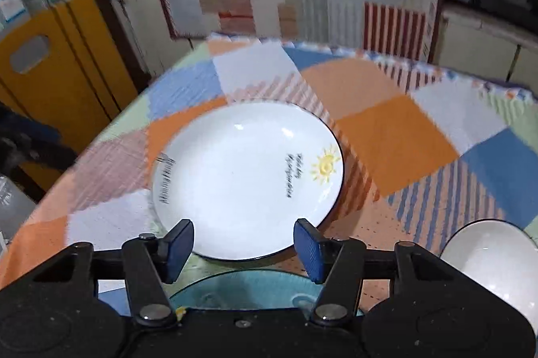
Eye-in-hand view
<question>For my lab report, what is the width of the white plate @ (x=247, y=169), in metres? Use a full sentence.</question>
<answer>Measured across, the white plate @ (x=247, y=169) comes to 0.198 m.</answer>
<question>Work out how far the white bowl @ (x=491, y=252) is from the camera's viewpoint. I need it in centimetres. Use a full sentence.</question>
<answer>The white bowl @ (x=491, y=252) has a depth from the camera of 18.0 cm.</answer>
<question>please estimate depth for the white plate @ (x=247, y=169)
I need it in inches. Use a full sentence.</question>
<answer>The white plate @ (x=247, y=169) has a depth from the camera of 13.2 in.</answer>
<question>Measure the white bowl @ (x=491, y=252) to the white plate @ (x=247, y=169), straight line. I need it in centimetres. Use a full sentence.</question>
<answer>The 3D distance between the white bowl @ (x=491, y=252) and the white plate @ (x=247, y=169) comes to 26.9 cm.</answer>
